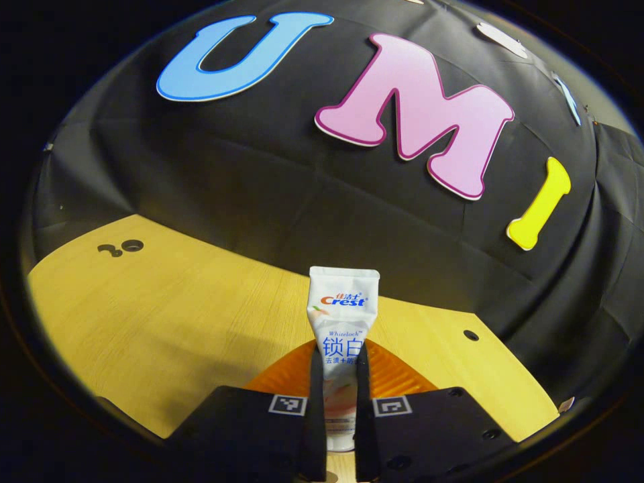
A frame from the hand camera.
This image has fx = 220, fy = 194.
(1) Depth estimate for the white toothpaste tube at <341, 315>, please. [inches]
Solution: about 5 in
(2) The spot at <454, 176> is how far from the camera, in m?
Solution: about 0.32 m
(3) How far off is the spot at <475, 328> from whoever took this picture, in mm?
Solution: about 442 mm
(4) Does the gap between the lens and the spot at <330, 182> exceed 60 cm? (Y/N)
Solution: N
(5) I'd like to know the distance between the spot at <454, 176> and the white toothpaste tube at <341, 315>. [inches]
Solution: about 14 in
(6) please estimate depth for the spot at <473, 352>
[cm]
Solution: about 33 cm
